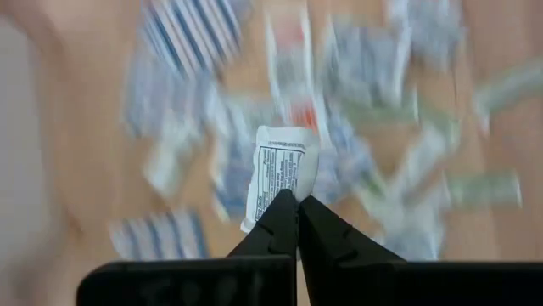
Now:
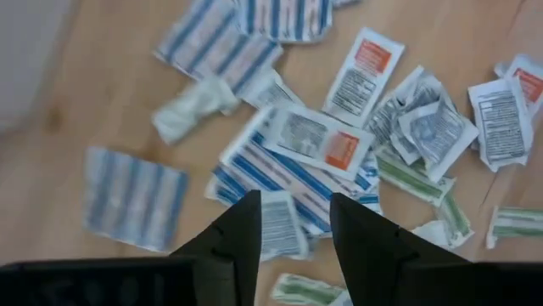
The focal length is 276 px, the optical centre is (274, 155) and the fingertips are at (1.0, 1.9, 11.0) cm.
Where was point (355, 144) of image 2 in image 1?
[310, 104]
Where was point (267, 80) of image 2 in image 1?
[214, 93]
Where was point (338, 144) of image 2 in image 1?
[298, 110]
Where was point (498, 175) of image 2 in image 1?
[452, 59]
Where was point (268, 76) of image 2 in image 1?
[212, 90]
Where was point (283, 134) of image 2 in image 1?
[248, 131]
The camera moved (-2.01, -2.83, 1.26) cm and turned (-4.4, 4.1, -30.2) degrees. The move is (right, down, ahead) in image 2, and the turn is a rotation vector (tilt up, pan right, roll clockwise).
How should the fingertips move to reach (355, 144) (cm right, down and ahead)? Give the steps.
In image 1: (310, 104)
Lens distortion: small
With the camera's turn undone = (310, 104) rotated by (4.4, -4.1, 30.2) degrees = (318, 104)
Disparity in y = 104 − 144 = -40 px
Pixels from centre = 104 − 155 = -51 px
Depth = (focal length × move down − pixels from centre × move ahead) ÷ disparity = (276 × (-2.83) − (-51) × 1.26) ÷ (-40) = (-781.08 − (-64.26)) ÷ (-40) = -716.82 ÷ (-40) = 17.9 cm
Right of the camera = (x − centre x) × depth ÷ focal length = (355 − 274) × 17.9 ÷ 276 = 5.3 cm
Down from the camera = (y − centre y) × depth ÷ focal length = (144 − 155) × 17.9 ÷ 276 = -0.7 cm
From the fingertips = (right, down, depth) − fingertips = (5.3, -0.7, 17.9) − (1.0, 1.9, 11.0) = (4.3, -2.6, 6.9) cm
Would closing now pinch that exact spot? no
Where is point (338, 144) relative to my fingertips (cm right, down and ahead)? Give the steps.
In image 1: (298, 110)
Lens distortion: small
With the camera's turn undone = (298, 110) rotated by (4.4, -4.1, 30.2) degrees = (304, 103)
Disparity in y = 103 − 144 = -41 px
Pixels from centre = 103 − 155 = -52 px
Depth = (focal length × move down − pixels from centre × move ahead) ÷ disparity = (276 × (-2.83) − (-52) × 1.26) ÷ (-41) = (-781.08 − (-65.52)) ÷ (-41) = -715.56 ÷ (-41) = 17.5 cm
Right of the camera = (x − centre x) × depth ÷ focal length = (338 − 274) × 17.5 ÷ 276 = 4.1 cm
Down from the camera = (y − centre y) × depth ÷ focal length = (144 − 155) × 17.5 ÷ 276 = -0.7 cm
From the fingertips = (right, down, depth) − fingertips = (4.1, -0.7, 17.5) − (1.0, 1.9, 11.0) = (3.1, -2.6, 6.5) cm
Would closing now pinch that exact spot? no
